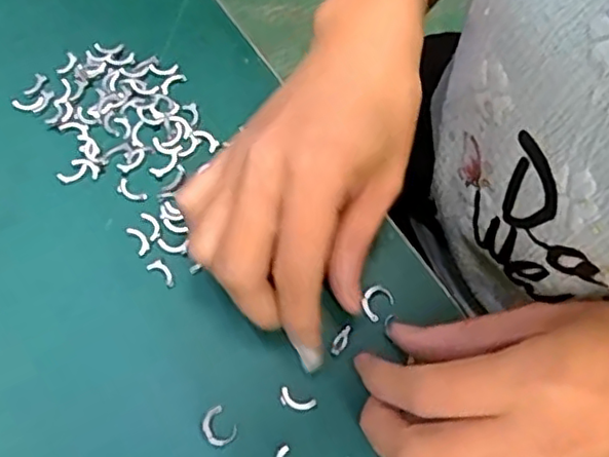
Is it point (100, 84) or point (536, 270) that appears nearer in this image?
point (536, 270)

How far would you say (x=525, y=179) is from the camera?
0.24 metres

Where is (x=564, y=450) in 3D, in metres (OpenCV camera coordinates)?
(0.080, 0.068, 0.202)

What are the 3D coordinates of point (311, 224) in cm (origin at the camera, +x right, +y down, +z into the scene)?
(0.3, -0.2, 23.1)

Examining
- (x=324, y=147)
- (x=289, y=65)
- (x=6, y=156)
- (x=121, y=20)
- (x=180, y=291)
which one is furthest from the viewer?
(x=289, y=65)

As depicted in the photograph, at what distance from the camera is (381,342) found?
10.76 inches

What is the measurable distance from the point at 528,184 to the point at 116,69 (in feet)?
0.69

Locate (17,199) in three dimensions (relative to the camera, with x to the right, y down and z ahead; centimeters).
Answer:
(-13.2, -1.3, 30.4)

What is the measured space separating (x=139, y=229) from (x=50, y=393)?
0.08 m

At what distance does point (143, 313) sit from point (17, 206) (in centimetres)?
8.1

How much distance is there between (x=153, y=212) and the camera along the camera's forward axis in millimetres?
298

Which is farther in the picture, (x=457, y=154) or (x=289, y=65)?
(x=289, y=65)

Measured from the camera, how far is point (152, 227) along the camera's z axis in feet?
0.97

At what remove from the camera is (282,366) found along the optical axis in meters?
0.27

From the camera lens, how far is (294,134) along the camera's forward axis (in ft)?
0.76

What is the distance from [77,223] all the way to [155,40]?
0.11m

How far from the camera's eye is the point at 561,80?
20.5cm

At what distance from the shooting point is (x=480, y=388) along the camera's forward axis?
208mm

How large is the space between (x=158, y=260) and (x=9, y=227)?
0.07 m

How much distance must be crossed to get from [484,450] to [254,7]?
1270 millimetres

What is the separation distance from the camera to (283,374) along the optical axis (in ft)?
0.88

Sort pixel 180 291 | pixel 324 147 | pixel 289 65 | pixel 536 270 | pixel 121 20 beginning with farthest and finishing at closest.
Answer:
pixel 289 65
pixel 121 20
pixel 180 291
pixel 536 270
pixel 324 147

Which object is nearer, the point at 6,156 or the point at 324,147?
the point at 324,147
